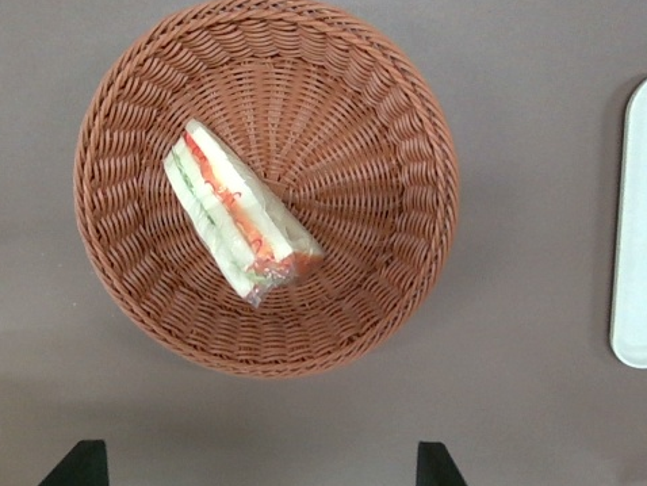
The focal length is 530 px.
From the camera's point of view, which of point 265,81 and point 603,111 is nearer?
point 265,81

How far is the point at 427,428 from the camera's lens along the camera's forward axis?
0.517 meters

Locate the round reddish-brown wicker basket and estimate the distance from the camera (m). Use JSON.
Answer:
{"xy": [397, 110], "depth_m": 0.405}

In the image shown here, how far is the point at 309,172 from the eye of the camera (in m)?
0.431

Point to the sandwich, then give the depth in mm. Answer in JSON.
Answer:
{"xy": [236, 213], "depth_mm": 356}

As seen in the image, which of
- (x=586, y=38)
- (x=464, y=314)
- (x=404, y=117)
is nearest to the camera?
(x=404, y=117)

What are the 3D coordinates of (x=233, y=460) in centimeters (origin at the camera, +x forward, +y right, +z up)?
(52.3, -9.3, -22.5)

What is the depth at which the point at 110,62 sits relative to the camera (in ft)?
1.391

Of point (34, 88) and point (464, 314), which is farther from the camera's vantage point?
point (464, 314)

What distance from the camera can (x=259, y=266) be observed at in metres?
0.338

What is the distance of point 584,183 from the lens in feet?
1.502

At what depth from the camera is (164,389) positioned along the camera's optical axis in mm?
500

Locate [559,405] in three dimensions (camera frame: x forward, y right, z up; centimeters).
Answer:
(51.3, 23.3, -16.0)

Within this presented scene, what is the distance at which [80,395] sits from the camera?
19.67 inches

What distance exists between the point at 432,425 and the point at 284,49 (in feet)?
1.223

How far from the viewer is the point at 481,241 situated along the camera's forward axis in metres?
0.469

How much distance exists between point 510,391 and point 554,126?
24.9cm

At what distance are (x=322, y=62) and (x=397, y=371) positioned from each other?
0.285 meters

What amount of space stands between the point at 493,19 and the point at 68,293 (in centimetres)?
42.9
